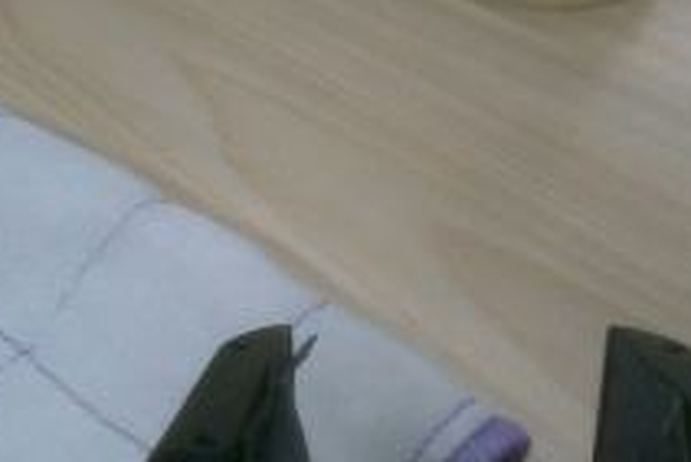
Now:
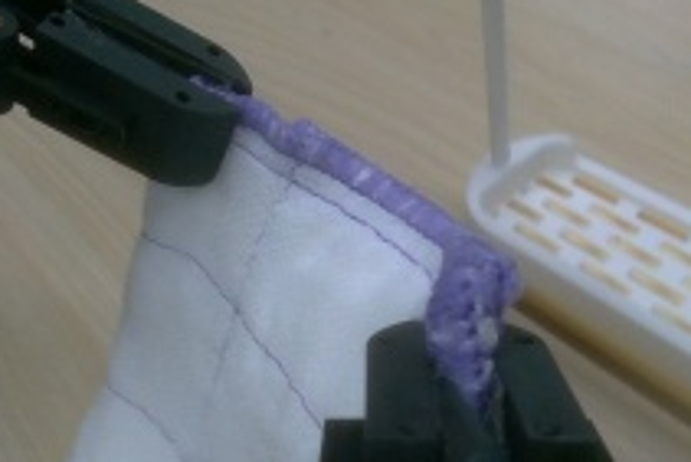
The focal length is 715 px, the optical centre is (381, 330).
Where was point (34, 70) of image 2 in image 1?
moved
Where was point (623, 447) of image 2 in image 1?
[372, 23]
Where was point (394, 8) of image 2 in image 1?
out of view
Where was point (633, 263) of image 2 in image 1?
out of view
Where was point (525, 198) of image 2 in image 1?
out of view
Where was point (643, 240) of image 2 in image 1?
out of view
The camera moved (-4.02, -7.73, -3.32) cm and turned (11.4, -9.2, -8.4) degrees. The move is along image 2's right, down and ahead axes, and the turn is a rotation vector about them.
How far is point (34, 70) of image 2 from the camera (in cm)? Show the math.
In image 1: it moved, so can't triangulate
Estimated depth ≈ 13.8 cm
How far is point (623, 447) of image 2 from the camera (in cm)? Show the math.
In image 1: (372, 23)
Lens distortion: small
Corrected for the turn = (372, 23) rotated by (-11.4, 9.2, 8.4) degrees = (518, 187)
Disparity in y = 187 - 447 = -260 px
Pixels from centre = 187 - 330 = -143 px
Depth = (focal length * move down - pixels from centre * move ahead) / disparity = (715 * (-7.73) - (-143) * (-3.32)) / (-260) = (-5526.95 - 474.76) / (-260) = -6001.71 / (-260) = 23.1 cm
